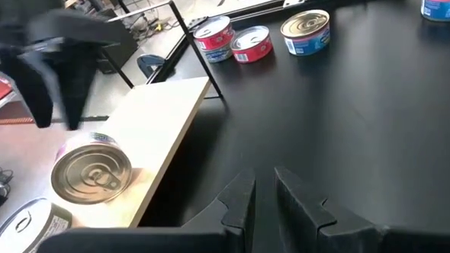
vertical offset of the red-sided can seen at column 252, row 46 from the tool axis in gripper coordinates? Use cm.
6 up
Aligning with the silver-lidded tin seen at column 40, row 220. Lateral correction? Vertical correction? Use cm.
26 to the left, 15 down
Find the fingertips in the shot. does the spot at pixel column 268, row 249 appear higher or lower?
Lower.
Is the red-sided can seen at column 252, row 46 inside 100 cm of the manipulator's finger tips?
Yes.
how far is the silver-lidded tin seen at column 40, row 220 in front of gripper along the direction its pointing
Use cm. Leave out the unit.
15
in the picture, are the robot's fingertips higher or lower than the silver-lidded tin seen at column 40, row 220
Higher.
